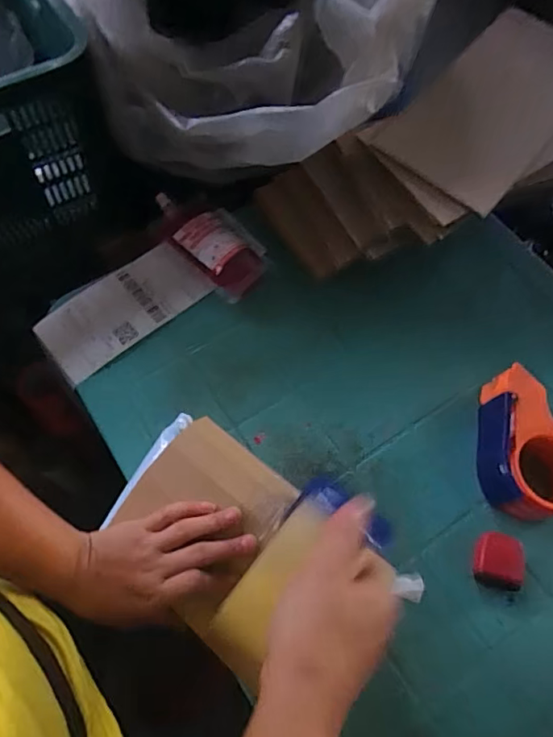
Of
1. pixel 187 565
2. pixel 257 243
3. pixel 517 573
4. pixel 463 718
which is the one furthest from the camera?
pixel 257 243

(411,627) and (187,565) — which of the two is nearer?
(187,565)

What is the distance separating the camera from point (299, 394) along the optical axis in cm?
60.8

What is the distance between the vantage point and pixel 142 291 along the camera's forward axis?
2.082ft

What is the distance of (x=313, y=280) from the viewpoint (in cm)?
65.1

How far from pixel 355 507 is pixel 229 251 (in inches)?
16.01

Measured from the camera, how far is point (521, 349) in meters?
0.652

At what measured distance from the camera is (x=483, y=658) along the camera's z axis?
0.505 m

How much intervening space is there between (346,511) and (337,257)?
0.385 m

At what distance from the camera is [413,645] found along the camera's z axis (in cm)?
49.8

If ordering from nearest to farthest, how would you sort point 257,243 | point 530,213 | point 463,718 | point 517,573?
point 463,718 < point 517,573 < point 257,243 < point 530,213

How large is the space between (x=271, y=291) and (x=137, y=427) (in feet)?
0.775

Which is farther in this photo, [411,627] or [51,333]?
[51,333]

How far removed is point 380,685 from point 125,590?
25.7cm

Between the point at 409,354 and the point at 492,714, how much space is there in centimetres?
37.1

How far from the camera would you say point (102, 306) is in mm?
622

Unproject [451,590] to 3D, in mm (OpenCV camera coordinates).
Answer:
(173, 224, 530)

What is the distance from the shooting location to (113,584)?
393mm

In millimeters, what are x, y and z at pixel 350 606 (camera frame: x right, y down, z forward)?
(36, 121, 263)

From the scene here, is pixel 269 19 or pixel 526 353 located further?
pixel 526 353

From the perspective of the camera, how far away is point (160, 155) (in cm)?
62.4

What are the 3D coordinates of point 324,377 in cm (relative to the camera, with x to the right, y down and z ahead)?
(5.5, 1.1, 62.0)

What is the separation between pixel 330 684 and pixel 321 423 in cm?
36.7
